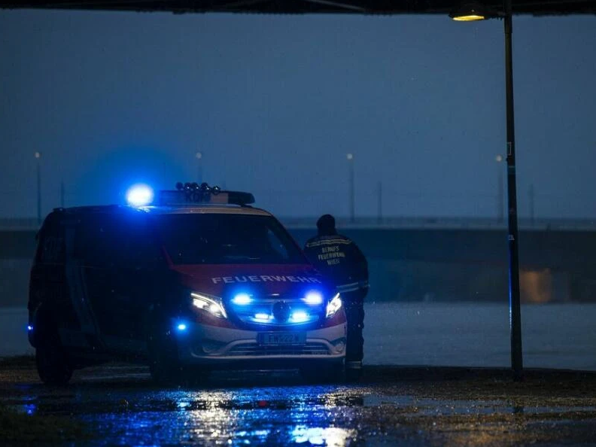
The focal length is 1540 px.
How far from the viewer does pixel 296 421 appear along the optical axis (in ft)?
39.1

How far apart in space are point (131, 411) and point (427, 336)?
2908cm

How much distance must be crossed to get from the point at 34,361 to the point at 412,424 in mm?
10887

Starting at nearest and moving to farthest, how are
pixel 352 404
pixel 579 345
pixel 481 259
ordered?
pixel 352 404 < pixel 579 345 < pixel 481 259

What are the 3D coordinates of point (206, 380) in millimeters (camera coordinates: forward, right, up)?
(17063, -1016, -1744)

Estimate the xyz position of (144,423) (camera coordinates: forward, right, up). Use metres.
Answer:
(11.90, -1.19, -1.55)

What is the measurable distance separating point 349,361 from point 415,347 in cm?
1801

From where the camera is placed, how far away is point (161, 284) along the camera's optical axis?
15.6 m

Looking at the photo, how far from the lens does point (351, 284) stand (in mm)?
17110

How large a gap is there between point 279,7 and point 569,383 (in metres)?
7.57

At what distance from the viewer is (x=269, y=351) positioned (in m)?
15.4

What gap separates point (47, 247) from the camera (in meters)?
17.5

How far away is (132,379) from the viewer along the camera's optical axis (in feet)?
57.4

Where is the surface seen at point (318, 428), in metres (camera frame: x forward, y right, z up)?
(11.42, 0.15, -1.53)

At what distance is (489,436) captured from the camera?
10.8 meters

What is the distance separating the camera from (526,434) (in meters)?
11.0

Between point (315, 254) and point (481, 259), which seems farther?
point (481, 259)

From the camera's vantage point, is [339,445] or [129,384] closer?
[339,445]

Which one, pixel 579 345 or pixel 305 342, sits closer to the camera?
pixel 305 342

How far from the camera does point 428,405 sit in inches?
525

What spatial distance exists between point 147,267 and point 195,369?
122cm

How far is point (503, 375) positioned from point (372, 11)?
600cm

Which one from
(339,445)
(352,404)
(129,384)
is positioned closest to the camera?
(339,445)
